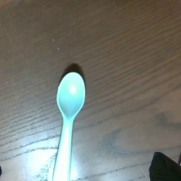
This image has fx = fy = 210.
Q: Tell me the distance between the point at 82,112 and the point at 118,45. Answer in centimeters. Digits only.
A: 9.1
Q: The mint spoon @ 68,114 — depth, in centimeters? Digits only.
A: 25.0
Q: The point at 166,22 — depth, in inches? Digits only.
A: 9.9
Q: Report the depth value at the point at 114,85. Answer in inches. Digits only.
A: 10.2
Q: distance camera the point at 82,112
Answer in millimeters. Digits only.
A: 263
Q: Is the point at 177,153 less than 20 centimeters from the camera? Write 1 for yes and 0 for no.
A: 0
